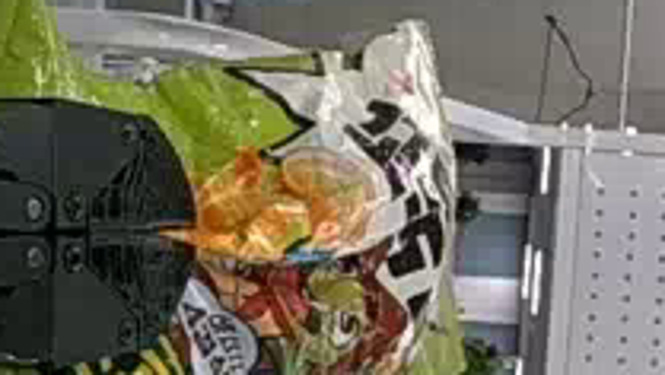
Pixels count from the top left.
The depth of the spot at <567, 166> is 513 mm.
The vector from the spot at <494, 7> to the spot at <583, 287> has a length of 1804 mm.
The spot at <571, 11> sits 2112 mm from the camera.
From the lens, the spot at <494, 7> is about 2160 mm away.
The camera sees the spot at <507, 192> at a depth of 9701 mm.
The distance of the spot at <564, 179> from the spot at <507, 192> is about 9482 mm.
The distance of the spot at <571, 11> from the spot at <567, 166> is about 1780 mm.
